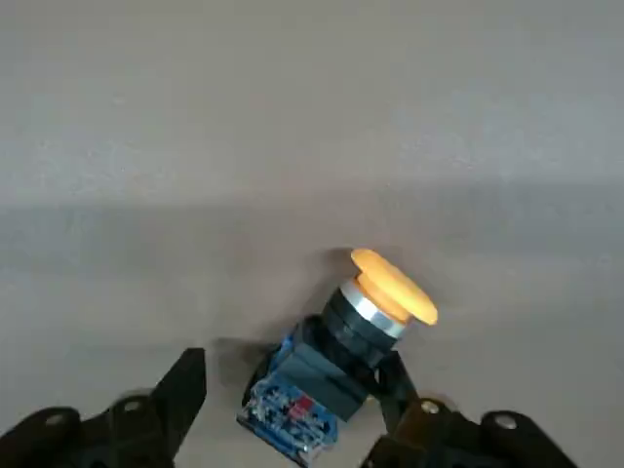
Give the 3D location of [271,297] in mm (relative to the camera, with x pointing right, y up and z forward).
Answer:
(-16, -22, 145)

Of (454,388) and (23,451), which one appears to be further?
(454,388)

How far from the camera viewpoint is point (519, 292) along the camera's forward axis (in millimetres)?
145

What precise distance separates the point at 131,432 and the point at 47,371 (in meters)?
0.087

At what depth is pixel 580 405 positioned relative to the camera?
0.150 m

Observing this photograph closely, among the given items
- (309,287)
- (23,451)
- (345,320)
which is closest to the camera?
(23,451)

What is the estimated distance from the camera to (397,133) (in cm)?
13.7

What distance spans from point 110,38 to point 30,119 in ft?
0.137

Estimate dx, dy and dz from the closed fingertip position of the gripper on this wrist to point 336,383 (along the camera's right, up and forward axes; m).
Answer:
(0.016, 0.004, -0.033)

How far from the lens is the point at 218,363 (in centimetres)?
14.9

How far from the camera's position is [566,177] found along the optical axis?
0.457 ft

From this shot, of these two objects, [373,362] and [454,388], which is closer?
[373,362]

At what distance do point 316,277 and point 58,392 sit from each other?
0.113m

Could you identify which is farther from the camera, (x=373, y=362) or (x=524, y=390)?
(x=524, y=390)

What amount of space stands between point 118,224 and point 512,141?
5.88 inches

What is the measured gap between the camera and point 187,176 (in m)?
0.140

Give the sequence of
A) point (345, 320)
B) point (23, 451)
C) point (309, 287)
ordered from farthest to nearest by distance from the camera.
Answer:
point (309, 287) → point (345, 320) → point (23, 451)

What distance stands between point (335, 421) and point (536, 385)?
0.085 meters

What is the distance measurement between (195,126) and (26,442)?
0.104 metres

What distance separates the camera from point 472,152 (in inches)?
5.44

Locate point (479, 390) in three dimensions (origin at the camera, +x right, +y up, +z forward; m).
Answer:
(0.066, -0.060, 0.149)

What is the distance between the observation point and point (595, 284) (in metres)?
0.144

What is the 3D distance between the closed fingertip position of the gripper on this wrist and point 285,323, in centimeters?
2.1

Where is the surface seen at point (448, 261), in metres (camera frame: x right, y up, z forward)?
(0.051, -0.008, 0.143)

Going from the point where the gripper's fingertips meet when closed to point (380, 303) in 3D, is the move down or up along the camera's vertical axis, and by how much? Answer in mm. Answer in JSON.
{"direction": "up", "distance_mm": 30}

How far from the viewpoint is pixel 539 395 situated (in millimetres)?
150

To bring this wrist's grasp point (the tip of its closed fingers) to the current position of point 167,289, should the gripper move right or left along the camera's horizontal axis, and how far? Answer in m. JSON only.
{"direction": "left", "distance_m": 0.048}
